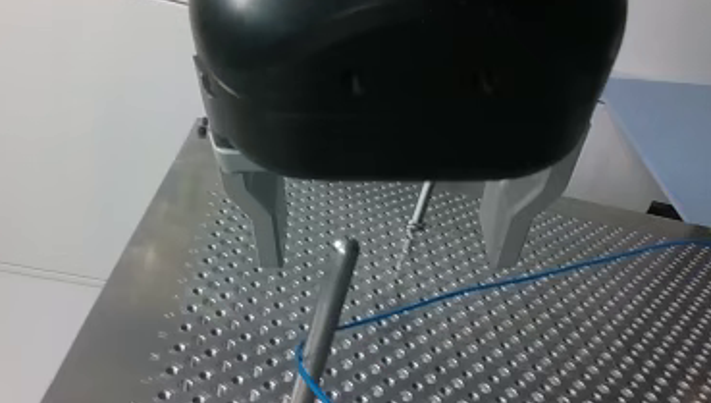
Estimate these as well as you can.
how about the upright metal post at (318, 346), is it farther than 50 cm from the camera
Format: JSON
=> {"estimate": false}
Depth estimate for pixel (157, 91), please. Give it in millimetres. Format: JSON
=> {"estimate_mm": 1136}
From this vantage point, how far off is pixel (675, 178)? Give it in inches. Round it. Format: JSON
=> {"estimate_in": 37}
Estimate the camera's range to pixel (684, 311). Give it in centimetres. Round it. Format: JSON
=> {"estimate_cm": 58}
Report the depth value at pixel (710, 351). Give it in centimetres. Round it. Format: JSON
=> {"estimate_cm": 53}
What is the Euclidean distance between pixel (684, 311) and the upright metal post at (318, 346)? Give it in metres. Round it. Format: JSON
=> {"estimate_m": 0.48}
